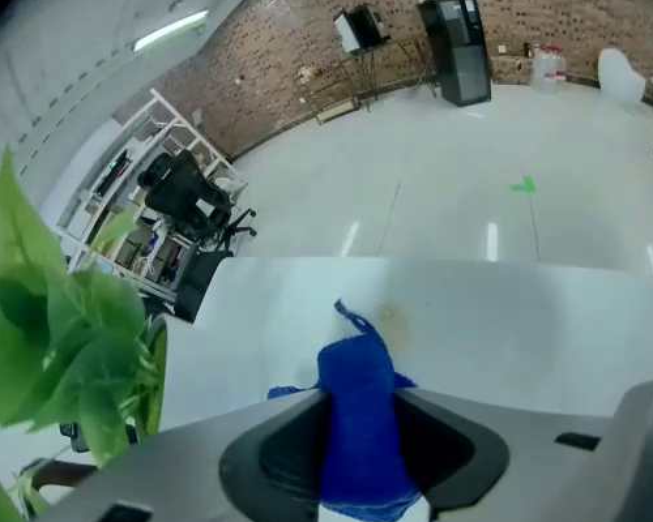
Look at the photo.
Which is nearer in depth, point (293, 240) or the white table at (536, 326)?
The white table at (536, 326)
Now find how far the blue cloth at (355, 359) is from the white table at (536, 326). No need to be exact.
109 millimeters
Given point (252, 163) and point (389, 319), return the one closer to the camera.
Point (389, 319)
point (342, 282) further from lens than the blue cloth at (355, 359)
Yep
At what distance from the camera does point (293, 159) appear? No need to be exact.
2558 millimeters
